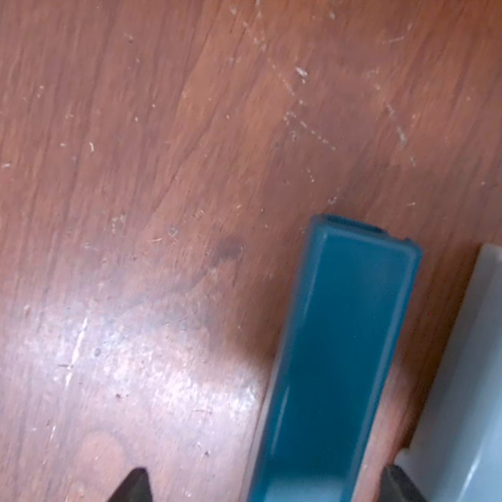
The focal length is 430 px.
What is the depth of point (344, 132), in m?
0.130
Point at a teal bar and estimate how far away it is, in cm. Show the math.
Position in the image: (314, 404)
Edge pixels: (264, 424), (364, 451)
Apparent span = √((364 - 264)² + (451 - 424)²) = 104 px
Real span ≈ 2.7 cm
Depth = focal length · real span / apparent span = 430 · 2.7 / 104 = 11.2 cm
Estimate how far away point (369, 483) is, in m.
0.146
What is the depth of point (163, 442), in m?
0.144
